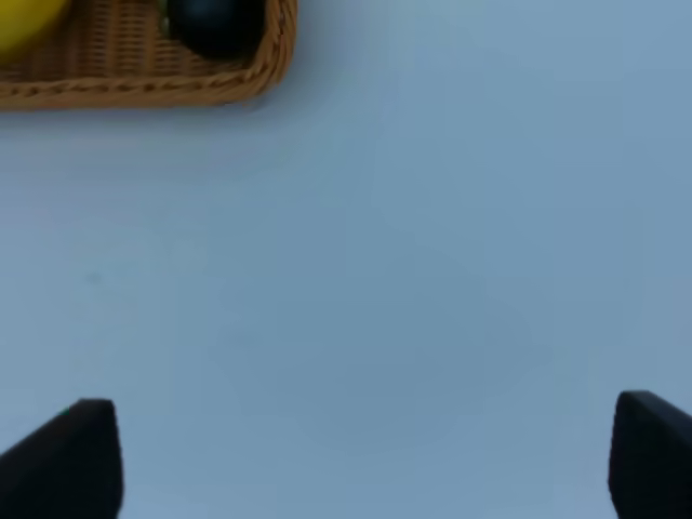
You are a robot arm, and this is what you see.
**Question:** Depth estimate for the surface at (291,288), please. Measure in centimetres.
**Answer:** Looks like 40.4 cm.

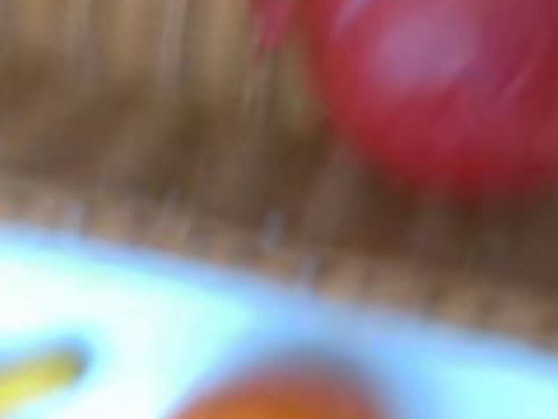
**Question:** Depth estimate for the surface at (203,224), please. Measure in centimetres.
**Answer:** Looks like 22.5 cm.

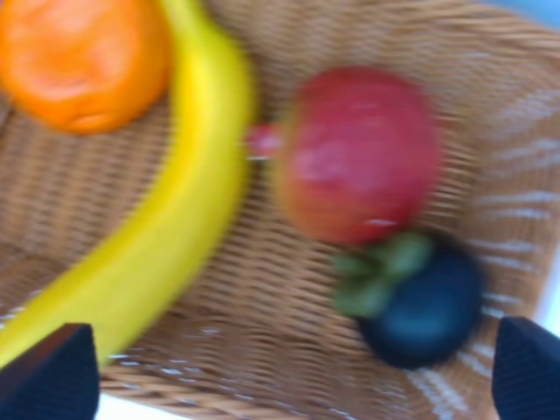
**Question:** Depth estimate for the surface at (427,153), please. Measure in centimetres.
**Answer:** Looks like 21.6 cm.

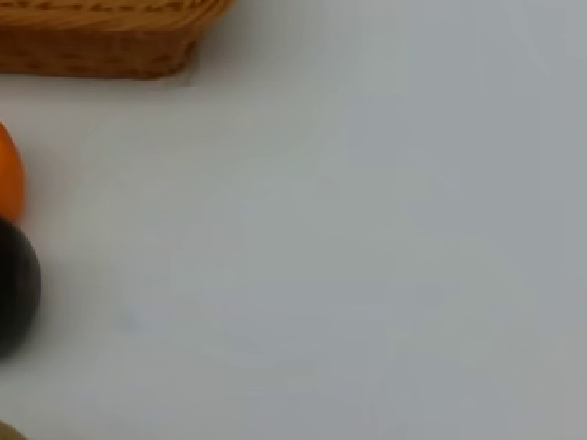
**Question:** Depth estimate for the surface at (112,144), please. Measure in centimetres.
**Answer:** Looks like 51.2 cm.

